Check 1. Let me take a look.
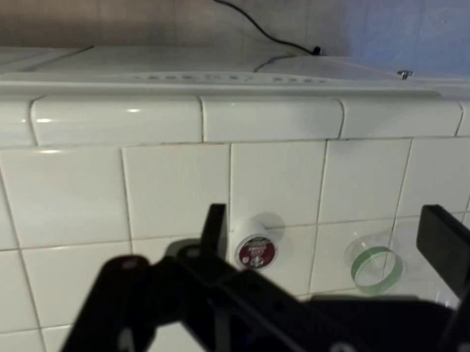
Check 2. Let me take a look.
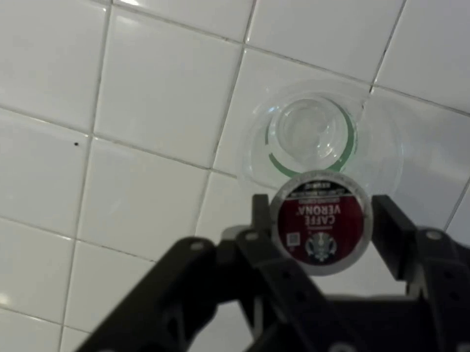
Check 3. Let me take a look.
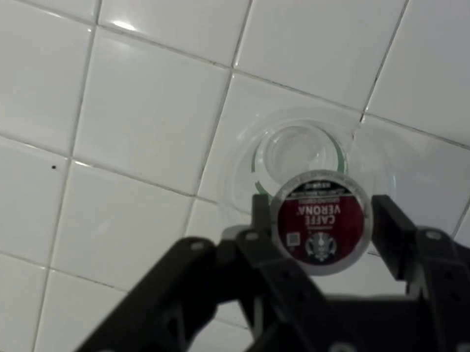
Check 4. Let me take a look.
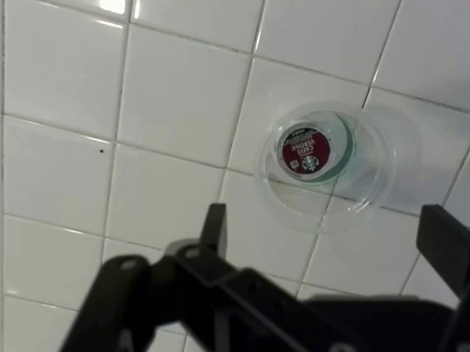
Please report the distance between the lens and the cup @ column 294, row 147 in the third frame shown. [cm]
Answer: 29.9 cm
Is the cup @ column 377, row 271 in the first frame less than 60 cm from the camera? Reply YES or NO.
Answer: YES
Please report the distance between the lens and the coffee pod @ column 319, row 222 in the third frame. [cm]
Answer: 16.8 cm
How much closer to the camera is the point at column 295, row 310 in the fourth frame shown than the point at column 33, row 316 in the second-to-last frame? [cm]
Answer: 28.9 cm
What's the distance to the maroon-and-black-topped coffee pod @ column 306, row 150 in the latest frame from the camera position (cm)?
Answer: 29.9 cm
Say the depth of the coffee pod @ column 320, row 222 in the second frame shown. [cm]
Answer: 17.0 cm
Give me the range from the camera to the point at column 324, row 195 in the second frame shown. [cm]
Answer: 17.0 cm
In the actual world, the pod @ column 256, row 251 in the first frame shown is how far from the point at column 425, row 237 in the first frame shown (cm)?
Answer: 25.8 cm
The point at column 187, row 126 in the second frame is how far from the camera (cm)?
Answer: 32.6 cm
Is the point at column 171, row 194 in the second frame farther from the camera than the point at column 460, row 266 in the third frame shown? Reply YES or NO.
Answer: YES
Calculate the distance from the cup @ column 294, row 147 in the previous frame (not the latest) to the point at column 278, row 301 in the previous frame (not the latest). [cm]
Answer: 22.3 cm
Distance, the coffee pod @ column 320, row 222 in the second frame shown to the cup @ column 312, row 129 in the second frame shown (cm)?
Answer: 15.7 cm
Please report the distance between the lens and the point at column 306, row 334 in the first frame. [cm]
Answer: 7.3 cm
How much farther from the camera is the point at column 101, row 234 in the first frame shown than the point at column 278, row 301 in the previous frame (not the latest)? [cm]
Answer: 31.8 cm
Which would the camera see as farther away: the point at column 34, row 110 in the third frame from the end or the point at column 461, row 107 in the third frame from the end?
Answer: the point at column 34, row 110 in the third frame from the end
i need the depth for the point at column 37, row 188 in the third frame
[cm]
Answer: 33.5 cm
